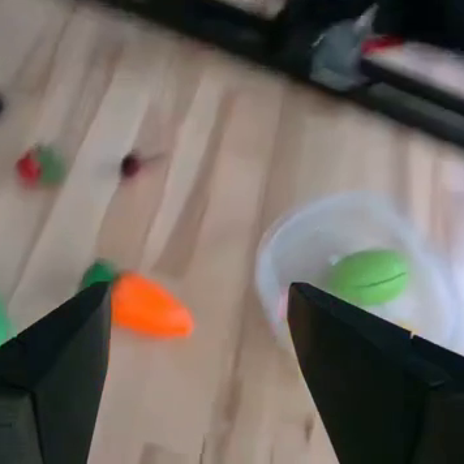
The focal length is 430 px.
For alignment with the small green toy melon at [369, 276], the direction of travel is right.
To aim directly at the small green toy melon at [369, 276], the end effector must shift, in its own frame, down.
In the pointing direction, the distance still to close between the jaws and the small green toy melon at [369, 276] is 222 mm.
